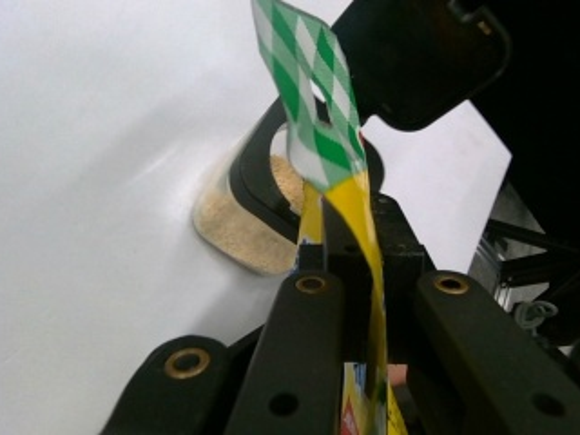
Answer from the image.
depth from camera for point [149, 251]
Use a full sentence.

Point [149, 251] sits 227 mm from the camera.

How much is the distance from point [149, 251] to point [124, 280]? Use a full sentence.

The vector from point [149, 251] to point [124, 280] has a length of 21 mm.

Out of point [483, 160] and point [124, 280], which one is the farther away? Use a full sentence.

As for point [483, 160] and point [124, 280], the farther away is point [483, 160].

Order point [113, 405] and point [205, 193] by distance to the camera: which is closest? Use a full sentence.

Of point [113, 405] and point [205, 193], the camera is closer to point [113, 405].

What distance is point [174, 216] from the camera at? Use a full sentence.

The distance between the lens and point [174, 216] is 240 mm.

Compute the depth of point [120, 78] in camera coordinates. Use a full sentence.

Point [120, 78] is at a depth of 247 mm.

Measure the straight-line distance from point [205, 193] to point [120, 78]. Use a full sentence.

Point [205, 193] and point [120, 78] sit about 86 mm from each other.

